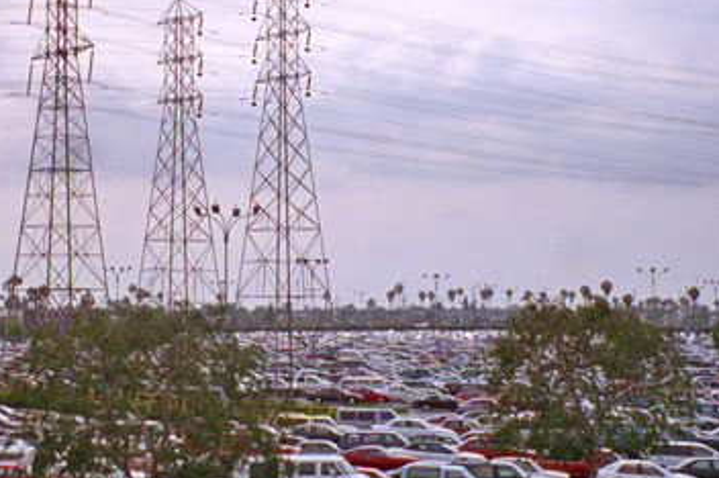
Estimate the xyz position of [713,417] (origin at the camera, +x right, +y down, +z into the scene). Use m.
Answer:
(18.52, 9.34, 70.61)

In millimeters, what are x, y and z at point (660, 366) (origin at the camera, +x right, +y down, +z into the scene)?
(7923, 3354, 35311)

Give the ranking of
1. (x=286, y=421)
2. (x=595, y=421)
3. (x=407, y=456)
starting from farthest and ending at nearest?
1. (x=407, y=456)
2. (x=595, y=421)
3. (x=286, y=421)

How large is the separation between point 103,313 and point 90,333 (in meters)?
1.02

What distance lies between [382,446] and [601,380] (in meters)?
17.5

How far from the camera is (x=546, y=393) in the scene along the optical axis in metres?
35.2

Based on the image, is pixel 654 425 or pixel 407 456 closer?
pixel 654 425

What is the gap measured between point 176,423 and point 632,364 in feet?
44.8

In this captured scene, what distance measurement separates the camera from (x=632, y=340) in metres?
34.9

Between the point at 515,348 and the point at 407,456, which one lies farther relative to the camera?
the point at 407,456

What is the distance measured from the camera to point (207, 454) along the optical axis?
90.1 feet

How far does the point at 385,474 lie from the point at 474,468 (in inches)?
126

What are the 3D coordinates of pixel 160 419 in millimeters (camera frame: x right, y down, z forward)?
(-4231, 3835, 27270)

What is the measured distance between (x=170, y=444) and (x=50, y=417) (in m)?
2.65

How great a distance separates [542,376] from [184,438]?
12.0 meters

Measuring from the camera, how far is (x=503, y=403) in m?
35.6

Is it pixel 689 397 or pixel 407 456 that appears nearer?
pixel 689 397

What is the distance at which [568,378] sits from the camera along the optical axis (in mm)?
35325

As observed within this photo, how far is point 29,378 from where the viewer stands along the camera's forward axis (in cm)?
2794

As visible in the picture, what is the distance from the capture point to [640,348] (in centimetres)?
3497

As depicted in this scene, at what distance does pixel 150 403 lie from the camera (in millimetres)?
27289

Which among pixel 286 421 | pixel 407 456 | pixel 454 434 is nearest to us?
pixel 286 421

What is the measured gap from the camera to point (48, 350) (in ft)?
89.0
